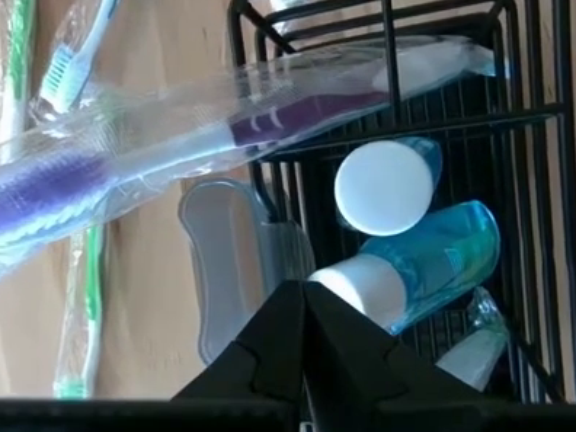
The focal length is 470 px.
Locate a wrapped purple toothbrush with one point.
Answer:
(79, 181)

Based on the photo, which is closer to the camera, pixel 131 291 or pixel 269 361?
pixel 269 361

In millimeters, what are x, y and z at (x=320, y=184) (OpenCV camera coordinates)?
(14, -14, 208)

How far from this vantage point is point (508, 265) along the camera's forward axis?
195 millimetres

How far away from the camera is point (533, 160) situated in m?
0.195

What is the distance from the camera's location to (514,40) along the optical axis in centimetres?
18.9

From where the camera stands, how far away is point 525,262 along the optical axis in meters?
0.193

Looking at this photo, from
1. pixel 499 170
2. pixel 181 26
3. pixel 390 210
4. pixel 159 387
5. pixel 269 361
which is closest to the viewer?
pixel 269 361

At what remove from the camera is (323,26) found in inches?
8.13

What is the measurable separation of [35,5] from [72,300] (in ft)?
0.516

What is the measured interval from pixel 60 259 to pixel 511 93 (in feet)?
0.770

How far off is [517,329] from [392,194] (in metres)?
0.112

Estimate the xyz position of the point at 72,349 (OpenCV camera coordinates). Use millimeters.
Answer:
(-122, 75, 254)

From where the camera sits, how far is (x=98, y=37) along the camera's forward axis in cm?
22.6

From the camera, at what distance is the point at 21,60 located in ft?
0.775

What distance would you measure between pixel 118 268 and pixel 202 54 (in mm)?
119

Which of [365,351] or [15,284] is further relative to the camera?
[15,284]

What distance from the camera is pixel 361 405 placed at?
0.061 m
